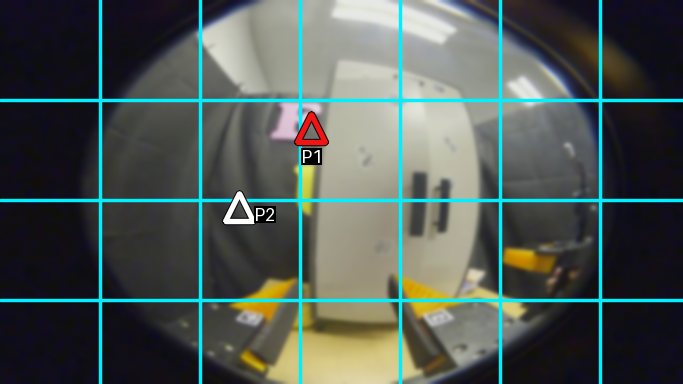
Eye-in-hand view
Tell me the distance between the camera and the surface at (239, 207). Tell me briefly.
Looks like 85.4 centimeters.
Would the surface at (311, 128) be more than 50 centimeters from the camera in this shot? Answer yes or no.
Yes
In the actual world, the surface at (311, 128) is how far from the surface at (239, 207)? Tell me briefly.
Just about 70.5 centimeters.
